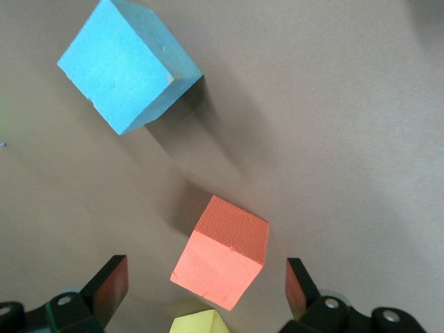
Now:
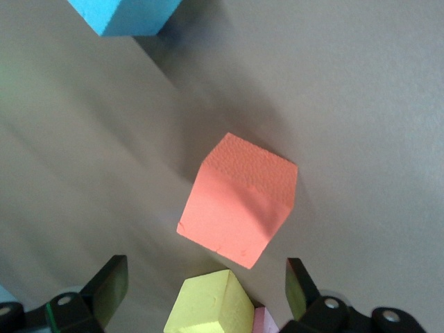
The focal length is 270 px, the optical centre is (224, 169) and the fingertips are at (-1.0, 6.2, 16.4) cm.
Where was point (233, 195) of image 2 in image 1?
[218, 253]
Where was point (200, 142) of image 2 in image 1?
[190, 201]
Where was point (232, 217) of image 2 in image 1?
[217, 270]
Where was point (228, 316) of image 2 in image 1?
out of view
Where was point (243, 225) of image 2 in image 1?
[225, 276]
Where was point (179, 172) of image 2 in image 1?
[173, 225]
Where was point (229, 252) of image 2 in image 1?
[214, 297]
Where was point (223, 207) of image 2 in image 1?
[209, 263]
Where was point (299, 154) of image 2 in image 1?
[270, 214]
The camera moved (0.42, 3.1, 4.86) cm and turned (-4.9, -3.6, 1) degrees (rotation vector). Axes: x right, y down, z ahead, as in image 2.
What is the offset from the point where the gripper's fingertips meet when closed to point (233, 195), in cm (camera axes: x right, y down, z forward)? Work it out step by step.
Match in image 1: (218, 253)
Lens distortion: small
With the camera's turn undone = (218, 253) rotated by (4.9, 3.6, -1) degrees = (236, 228)
Parallax in y = 228 - 195 = 33 px
Pixels from centre = 228 - 169 = 59 px
Depth = (focal length * move down - pixels from centre * move ahead) / parallax = (270 * 3.1 - 59 * 4.86) / 33 = (837 - 286.74) / 33 = 550.26 / 33 = 16.7 cm
Right of the camera = (x - centre x) * depth / focal length = (233 - 224) * 16.7 / 270 = 0.6 cm
Down from the camera = (y - centre y) * depth / focal length = (195 - 169) * 16.7 / 270 = 1.6 cm
From the fingertips = (right, down, depth) - fingertips = (0.6, 1.6, 16.7) - (-1.0, 6.2, 16.4) = (1.6, -4.6, 0.3) cm
If I closed now, would that point be between the fingertips? no
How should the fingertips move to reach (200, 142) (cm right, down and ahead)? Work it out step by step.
Match in image 1: (190, 201)
Lens distortion: small
With the camera's turn undone = (190, 201) rotated by (4.9, 3.6, -1) degrees = (208, 178)
Parallax in y = 178 - 142 = 36 px
Pixels from centre = 178 - 169 = 9 px
Depth = (focal length * move down - pixels from centre * move ahead) / parallax = (270 * 3.1 - 9 * 4.86) / 36 = (837 - 43.74) / 36 = 793.26 / 36 = 22.0 cm
Right of the camera = (x - centre x) * depth / focal length = (200 - 224) * 22.0 / 270 = -2.0 cm
Down from the camera = (y - centre y) * depth / focal length = (142 - 169) * 22.0 / 270 = -2.2 cm
From the fingertips = (right, down, depth) - fingertips = (-2.0, -2.2, 22.0) - (-1.0, 6.2, 16.4) = (-1.0, -8.4, 5.6) cm
If I closed now, would that point be between the fingertips? no
